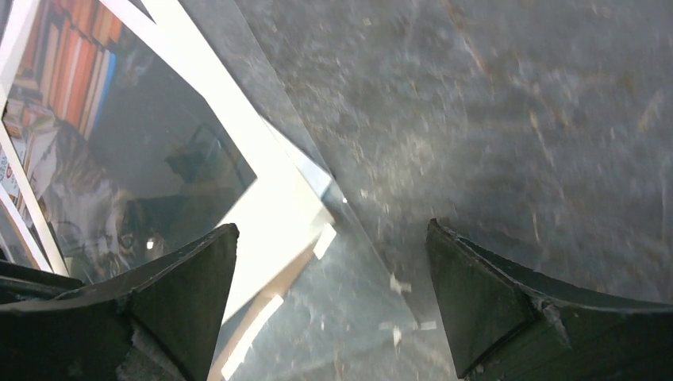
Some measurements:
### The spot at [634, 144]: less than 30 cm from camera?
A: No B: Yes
B

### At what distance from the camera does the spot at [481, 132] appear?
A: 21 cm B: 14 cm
B

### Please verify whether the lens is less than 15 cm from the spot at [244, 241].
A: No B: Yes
A

